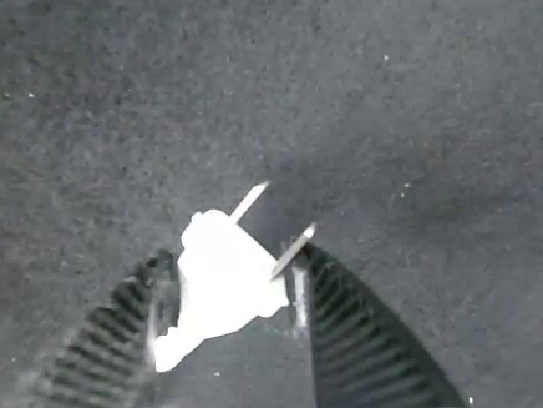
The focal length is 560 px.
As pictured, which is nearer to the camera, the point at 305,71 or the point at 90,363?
the point at 90,363

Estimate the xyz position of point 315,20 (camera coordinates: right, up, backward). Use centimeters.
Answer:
(1.0, 4.1, -12.7)

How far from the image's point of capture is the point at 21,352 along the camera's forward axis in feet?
0.56

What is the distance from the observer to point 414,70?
0.13 meters

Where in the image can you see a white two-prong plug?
(223, 287)

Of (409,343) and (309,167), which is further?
(309,167)

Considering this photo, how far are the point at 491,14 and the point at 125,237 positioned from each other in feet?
0.35

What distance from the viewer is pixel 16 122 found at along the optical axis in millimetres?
137

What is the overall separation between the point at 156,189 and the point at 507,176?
90mm

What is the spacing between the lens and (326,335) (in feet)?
0.34

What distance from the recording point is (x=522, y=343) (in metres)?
0.17

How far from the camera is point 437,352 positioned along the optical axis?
6.81 inches

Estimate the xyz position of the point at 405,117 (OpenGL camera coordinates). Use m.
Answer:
(0.033, 0.021, -0.138)

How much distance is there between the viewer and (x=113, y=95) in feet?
0.44

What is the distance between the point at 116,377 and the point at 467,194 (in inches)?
3.89

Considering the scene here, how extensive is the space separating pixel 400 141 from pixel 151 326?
0.07 meters

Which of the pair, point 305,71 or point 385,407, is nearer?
point 385,407

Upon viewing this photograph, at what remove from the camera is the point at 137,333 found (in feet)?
0.33
